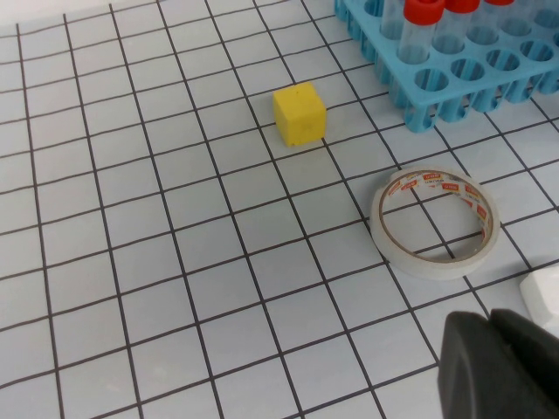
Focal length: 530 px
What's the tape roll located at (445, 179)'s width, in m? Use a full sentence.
To grasp the tape roll located at (445, 179), the gripper must open about 0.09 meters.

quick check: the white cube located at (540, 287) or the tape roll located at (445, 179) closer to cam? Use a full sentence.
In the comparison between the white cube located at (540, 287) and the tape roll located at (445, 179), the closer to the camera is the white cube.

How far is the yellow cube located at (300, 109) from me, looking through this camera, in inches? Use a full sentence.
The depth of the yellow cube located at (300, 109) is 18 inches.

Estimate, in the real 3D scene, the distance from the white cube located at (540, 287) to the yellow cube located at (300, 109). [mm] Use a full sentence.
The white cube located at (540, 287) and the yellow cube located at (300, 109) are 227 millimeters apart.

